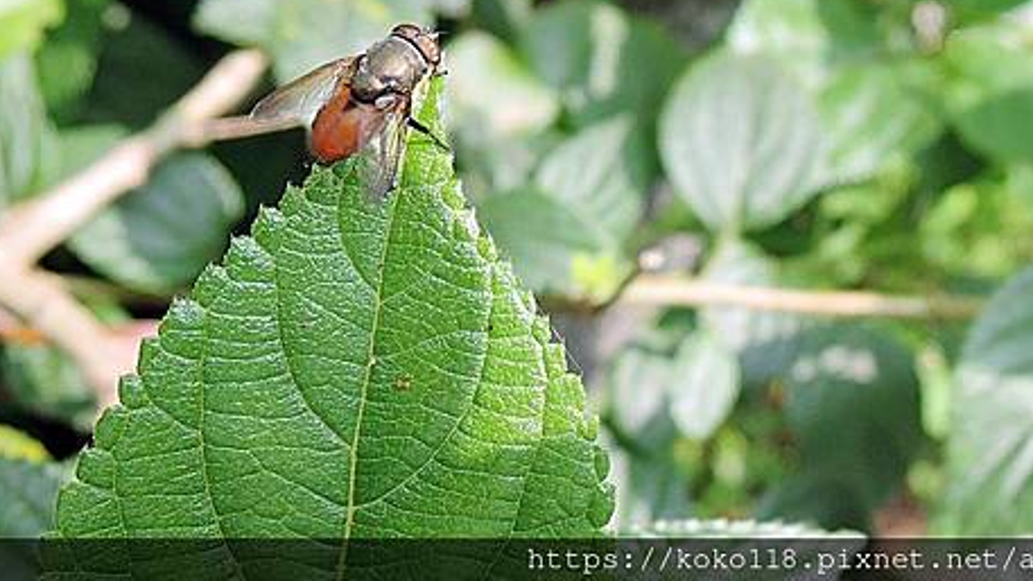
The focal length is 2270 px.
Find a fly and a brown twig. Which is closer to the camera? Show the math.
Fly: at (362, 102), depth ≈ 13.1 cm
Brown twig: at (799, 301), depth ≈ 21.2 cm
Comparison: 13.1 < 21.2
Closer: fly
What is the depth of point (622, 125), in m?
0.221
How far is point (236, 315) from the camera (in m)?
0.110
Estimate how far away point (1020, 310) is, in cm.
20.1
